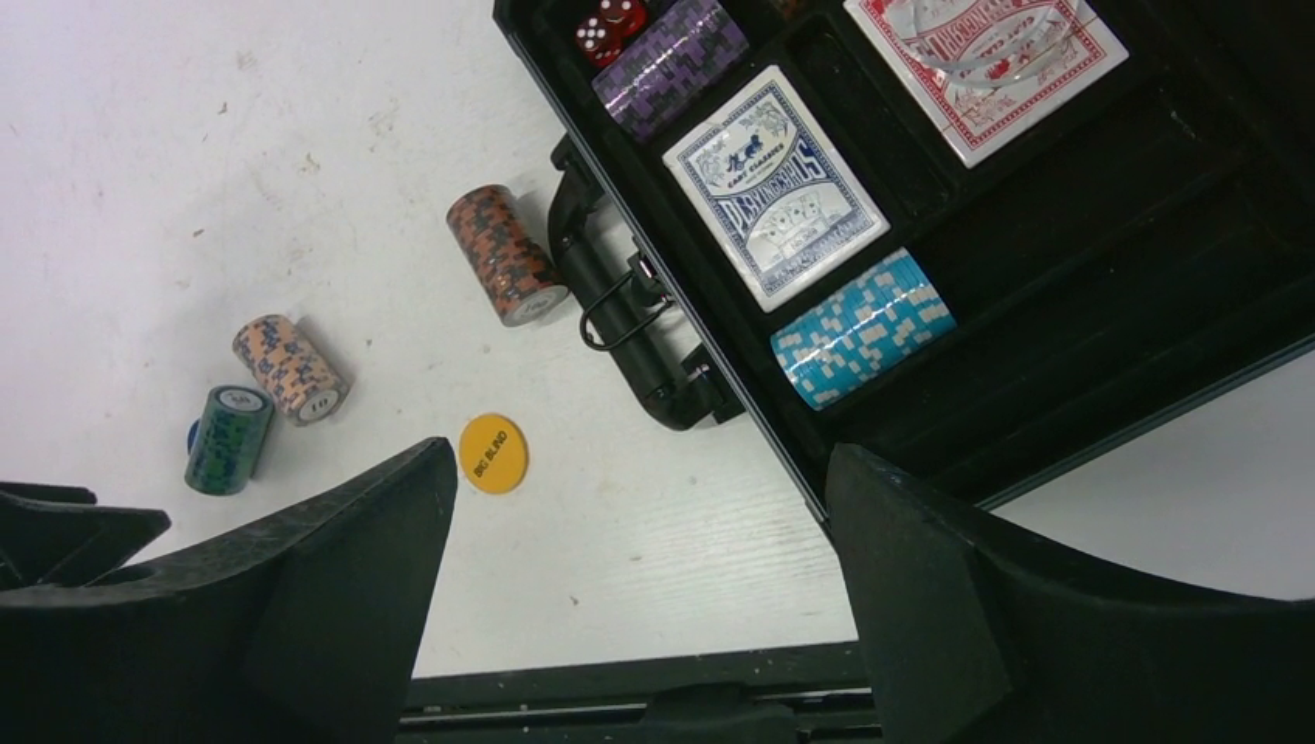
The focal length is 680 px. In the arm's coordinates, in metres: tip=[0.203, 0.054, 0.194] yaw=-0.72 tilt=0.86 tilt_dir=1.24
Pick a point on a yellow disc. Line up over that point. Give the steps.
Yellow disc: at (495, 453)
Where the gripper would land: (788, 382)
Gap right in the image ≈ -0.183 m
Gap up in the image ≈ -0.054 m
Image right, in the arm's axes = (cos(yaw), sin(yaw)) = (cos(-0.72), sin(-0.72)) = (0.752, -0.659)
Image up, in the arm's axes = (-sin(yaw), cos(yaw)) = (0.659, 0.752)
Move = gap right × image right + gap up × image up = -0.183 × (0.752, -0.659) + (-0.054) × (0.659, 0.752) = (-0.173, 0.080) m
Target = tip + move = (0.203, 0.054) + (-0.173, 0.080) = (0.030, 0.134) m
Length of the move = √((-0.173)² + 0.080²) = 0.191 m
Lined up before moving (within 0.02 m)? 0.191 ≥ 0.02, so no
